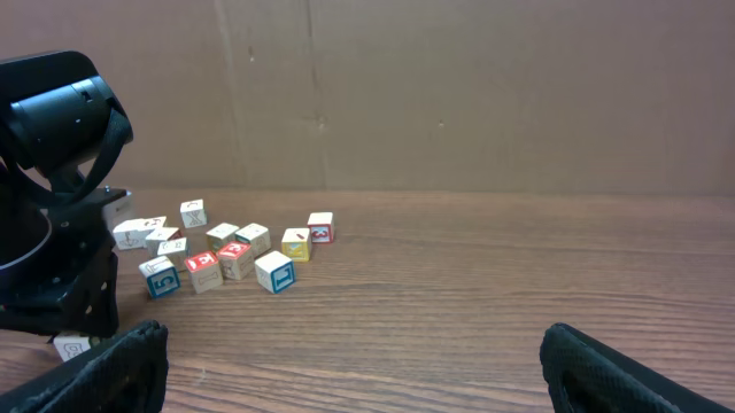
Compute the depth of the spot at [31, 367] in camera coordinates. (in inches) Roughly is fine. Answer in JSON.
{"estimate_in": 13}
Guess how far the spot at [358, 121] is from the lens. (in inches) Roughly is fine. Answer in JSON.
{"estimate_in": 23}
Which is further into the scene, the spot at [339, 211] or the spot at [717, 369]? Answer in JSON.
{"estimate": "spot at [339, 211]"}
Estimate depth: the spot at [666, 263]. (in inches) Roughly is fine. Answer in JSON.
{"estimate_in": 16}
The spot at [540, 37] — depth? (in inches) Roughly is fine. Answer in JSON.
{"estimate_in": 20}
